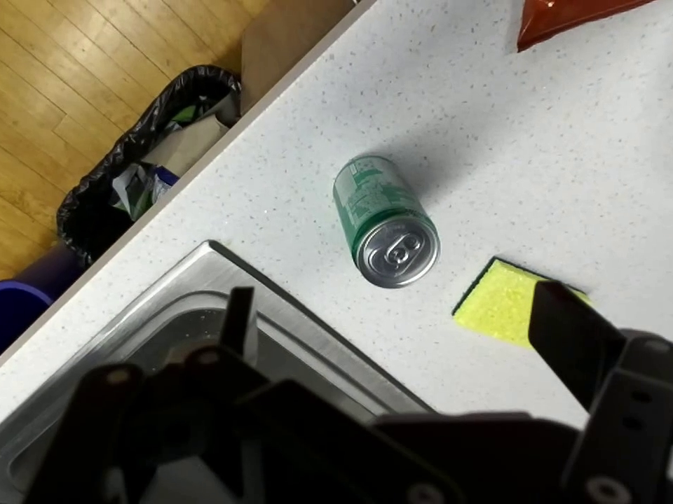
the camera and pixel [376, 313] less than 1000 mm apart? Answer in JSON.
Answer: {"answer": true}
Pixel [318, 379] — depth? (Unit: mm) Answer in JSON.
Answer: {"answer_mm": 514}
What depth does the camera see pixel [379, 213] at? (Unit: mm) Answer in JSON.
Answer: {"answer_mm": 329}
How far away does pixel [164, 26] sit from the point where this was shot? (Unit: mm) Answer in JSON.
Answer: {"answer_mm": 1151}
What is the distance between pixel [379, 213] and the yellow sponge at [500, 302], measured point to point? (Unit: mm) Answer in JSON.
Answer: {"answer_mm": 214}
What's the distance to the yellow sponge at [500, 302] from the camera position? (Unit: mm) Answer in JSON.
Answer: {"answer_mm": 489}
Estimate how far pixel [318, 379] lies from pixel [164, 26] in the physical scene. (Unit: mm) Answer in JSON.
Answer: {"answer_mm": 981}
